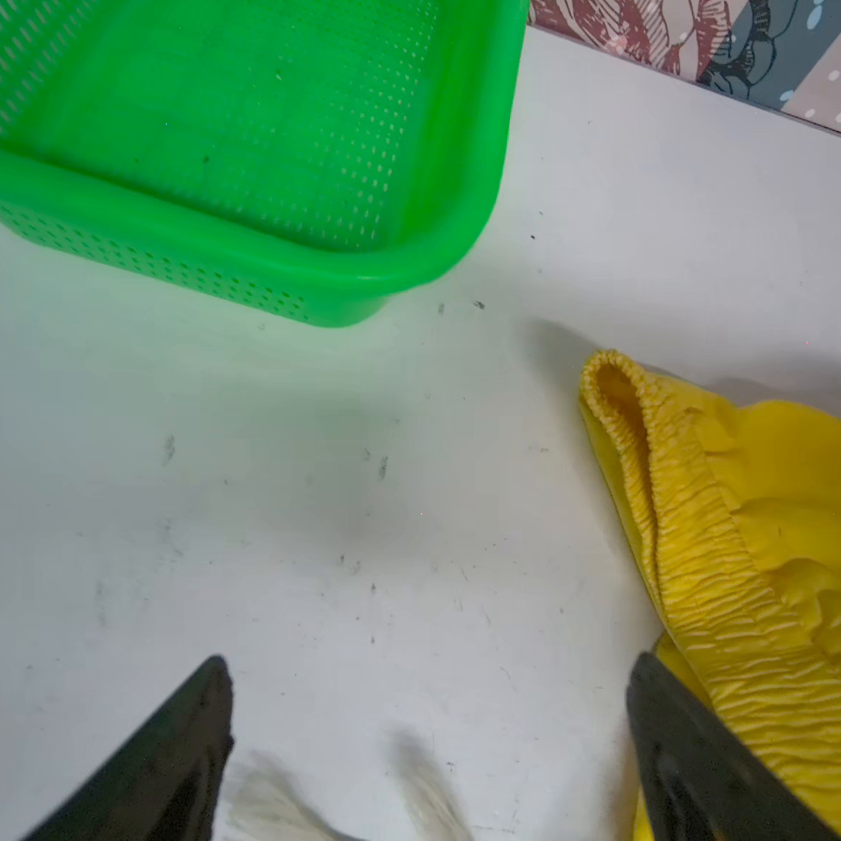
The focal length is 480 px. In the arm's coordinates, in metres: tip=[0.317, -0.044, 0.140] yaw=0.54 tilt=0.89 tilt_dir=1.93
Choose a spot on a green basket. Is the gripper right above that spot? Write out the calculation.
Green basket: at (250, 139)
Spot straight below the gripper: (359, 650)
Offset right in the image ~ -0.078 m
Offset up in the image ~ 0.258 m
Image right, in the arm's axes = (cos(yaw), sin(yaw)) = (cos(0.54), sin(0.54)) = (0.858, 0.514)
Image up, in the arm's axes = (-sin(yaw), cos(yaw)) = (-0.514, 0.858)
Move = offset right * image right + offset up * image up = -0.078 * (0.858, 0.514) + 0.258 * (-0.514, 0.858) = (-0.200, 0.181) m
Goal = tip + move = (0.317, -0.044) + (-0.200, 0.181) = (0.117, 0.137) m
Length of the move = sqrt((-0.200)**2 + 0.181**2) = 0.270 m
Lined up (within 0.02 m)? 0.270 >= 0.02, so no
